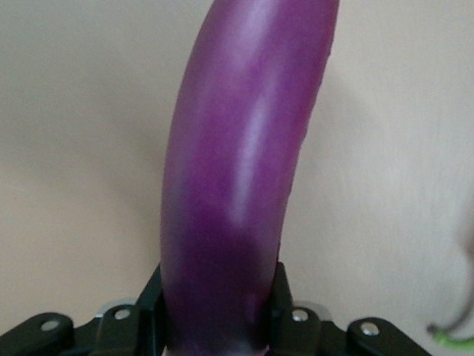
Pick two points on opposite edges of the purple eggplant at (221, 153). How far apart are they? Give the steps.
Real size ~ 3.4 cm
Edge pixels: (170, 142), (294, 169)
Size in the image = sqrt((294 - 170)**2 + (169 - 142)**2) = 127 px
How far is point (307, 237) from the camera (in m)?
0.207
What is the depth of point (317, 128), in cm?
19.8
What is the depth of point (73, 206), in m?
0.215
